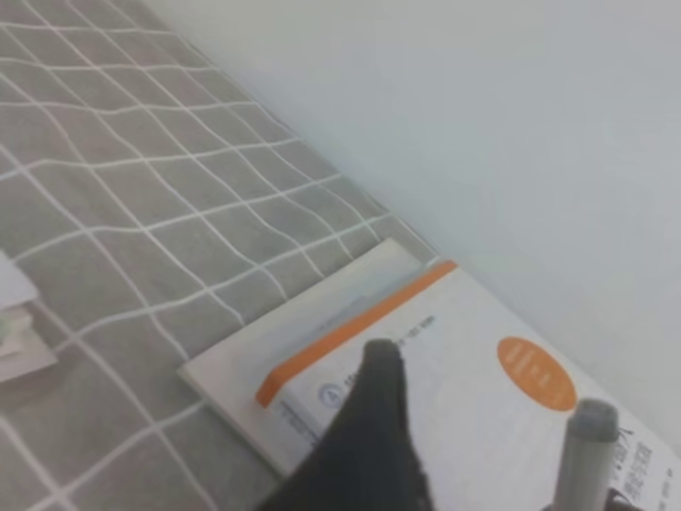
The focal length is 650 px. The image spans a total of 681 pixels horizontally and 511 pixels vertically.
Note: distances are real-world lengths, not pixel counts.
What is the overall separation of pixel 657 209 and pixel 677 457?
138 millimetres

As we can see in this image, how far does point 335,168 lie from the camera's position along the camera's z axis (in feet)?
1.530

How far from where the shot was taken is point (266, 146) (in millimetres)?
438

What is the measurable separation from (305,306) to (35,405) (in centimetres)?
13.9

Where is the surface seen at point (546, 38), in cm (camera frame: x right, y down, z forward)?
(12.6, -13.7, 38.0)

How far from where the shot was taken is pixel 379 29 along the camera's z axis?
0.435 m

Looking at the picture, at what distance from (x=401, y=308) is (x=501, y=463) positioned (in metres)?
0.092

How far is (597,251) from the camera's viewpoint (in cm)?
40.0

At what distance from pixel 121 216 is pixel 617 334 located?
11.90 inches

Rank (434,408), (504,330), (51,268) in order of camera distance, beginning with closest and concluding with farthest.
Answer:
(51,268) → (434,408) → (504,330)

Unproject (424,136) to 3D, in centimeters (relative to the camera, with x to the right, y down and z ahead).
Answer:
(6.4, -9.3, 43.8)

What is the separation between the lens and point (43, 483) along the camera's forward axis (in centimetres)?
19.8

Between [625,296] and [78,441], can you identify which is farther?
[625,296]

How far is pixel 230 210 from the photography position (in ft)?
1.178

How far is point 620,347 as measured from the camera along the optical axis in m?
0.408

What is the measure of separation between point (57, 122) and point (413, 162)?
0.226 meters

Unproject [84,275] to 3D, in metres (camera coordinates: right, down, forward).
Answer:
(-0.101, 0.000, 0.270)

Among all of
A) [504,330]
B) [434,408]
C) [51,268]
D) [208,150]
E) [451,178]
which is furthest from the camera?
[451,178]

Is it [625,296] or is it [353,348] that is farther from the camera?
[625,296]

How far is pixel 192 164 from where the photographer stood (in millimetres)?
376

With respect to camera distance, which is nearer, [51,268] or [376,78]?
[51,268]

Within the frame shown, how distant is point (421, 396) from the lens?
0.286 m

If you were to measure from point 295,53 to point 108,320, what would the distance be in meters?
0.288
